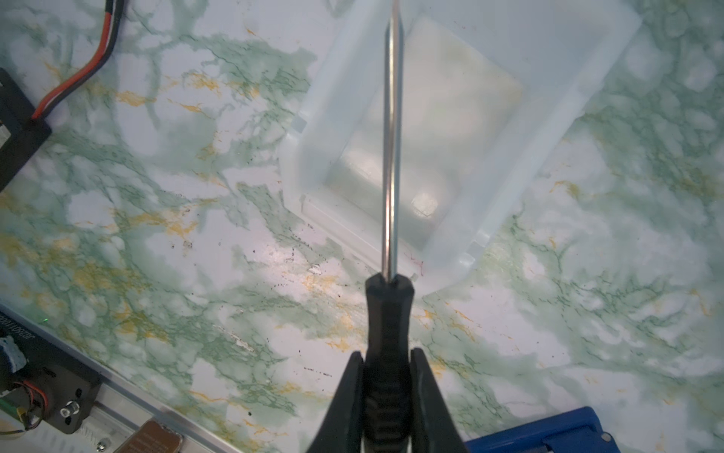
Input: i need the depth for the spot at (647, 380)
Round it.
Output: 9 inches
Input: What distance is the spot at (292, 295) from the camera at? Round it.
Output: 9 inches
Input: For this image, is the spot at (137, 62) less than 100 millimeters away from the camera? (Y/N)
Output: N
